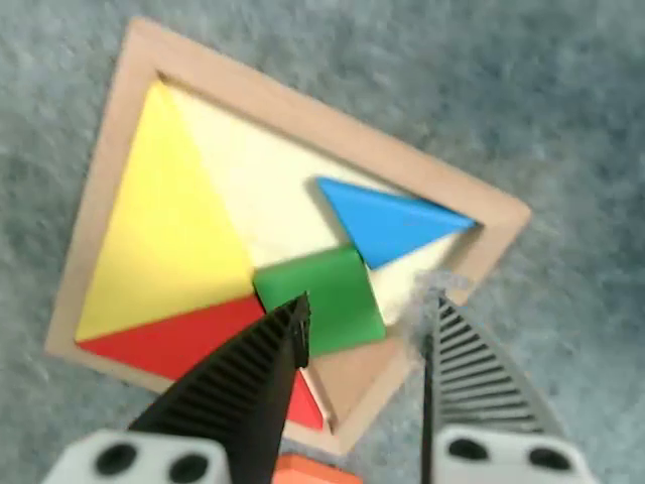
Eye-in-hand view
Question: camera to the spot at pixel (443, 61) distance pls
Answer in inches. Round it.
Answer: About 5 inches.

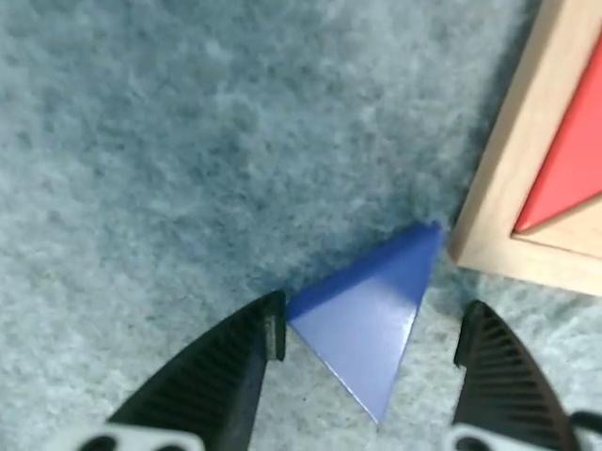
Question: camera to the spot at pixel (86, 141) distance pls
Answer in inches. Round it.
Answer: About 4 inches.

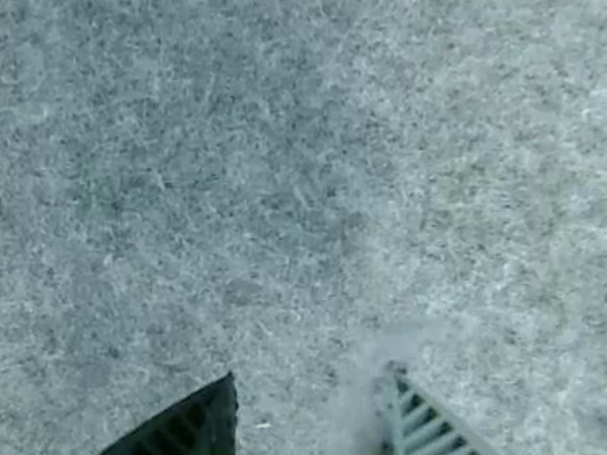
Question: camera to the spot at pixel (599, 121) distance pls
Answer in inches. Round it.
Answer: About 6 inches.

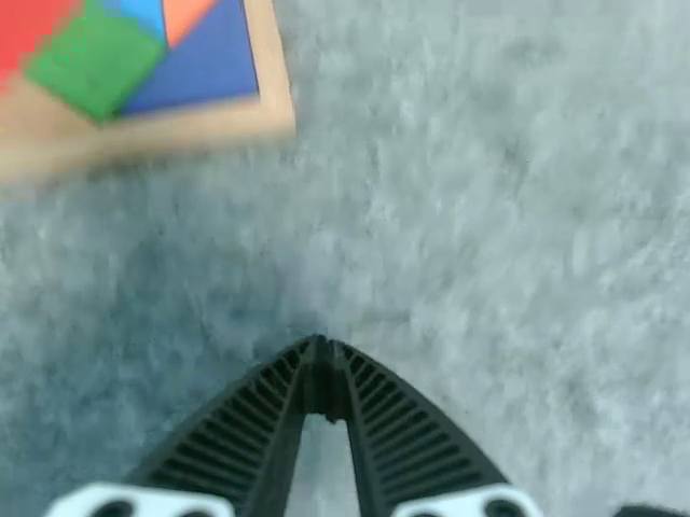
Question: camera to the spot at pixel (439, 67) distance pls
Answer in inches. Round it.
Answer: About 7 inches.

